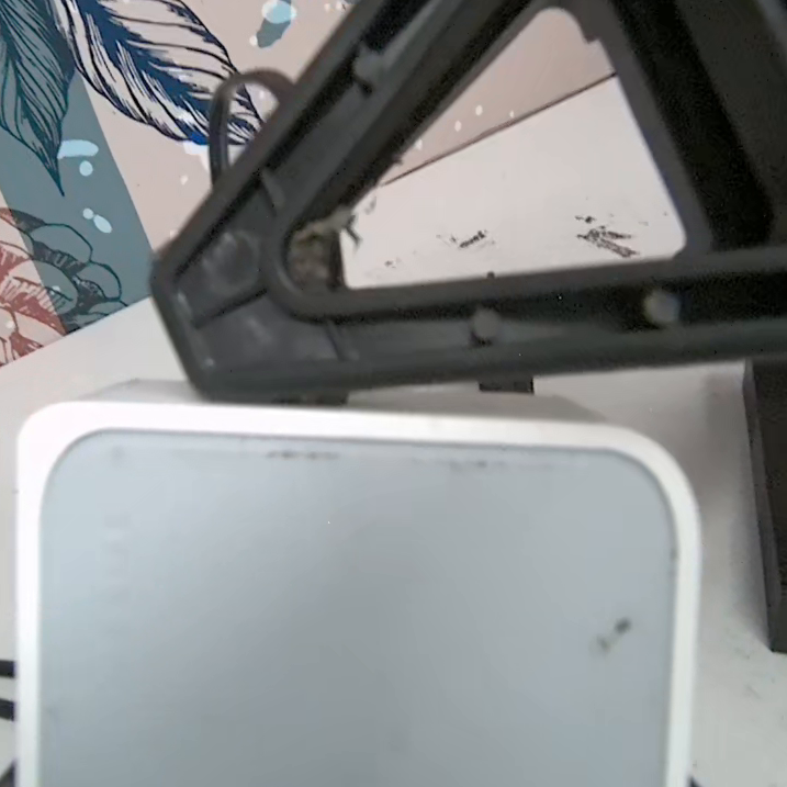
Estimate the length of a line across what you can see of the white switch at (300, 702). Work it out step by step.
Actual size ≈ 6.9 cm
Edges: (14, 702), (693, 702)
Size in the image = 693 - 14 = 679 px
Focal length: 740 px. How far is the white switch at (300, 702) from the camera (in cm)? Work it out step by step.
Distance = focal length · actual size / size in the image = 740 · 6.9 / 679 = 7.5 cm
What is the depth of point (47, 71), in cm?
53.2
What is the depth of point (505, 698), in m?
0.07
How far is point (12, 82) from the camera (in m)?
0.52
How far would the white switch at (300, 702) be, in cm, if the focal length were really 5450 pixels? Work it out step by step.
Distance = focal length · actual size / size in the image = 5450 · 6.9 / 679 = 55.4 cm
